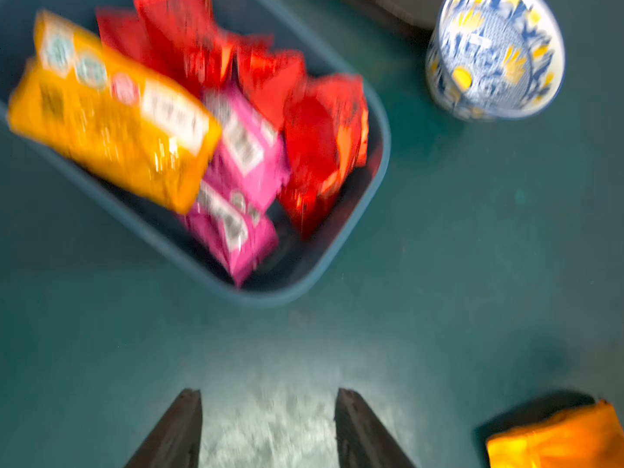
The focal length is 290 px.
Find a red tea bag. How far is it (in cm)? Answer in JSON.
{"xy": [325, 130], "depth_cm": 15.5}
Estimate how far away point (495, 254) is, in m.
0.273
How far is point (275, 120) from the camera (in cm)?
17.6
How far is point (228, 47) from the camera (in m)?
0.177
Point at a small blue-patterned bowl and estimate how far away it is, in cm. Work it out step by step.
Pixel: (496, 47)
Opposite edges: (427, 55), (564, 55)
Size in the image = 564 − 427 = 137 px
Real size ≈ 12.0 cm
Depth = focal length × real size ÷ size in the image = 290 × 12.0 ÷ 137 = 25.4 cm
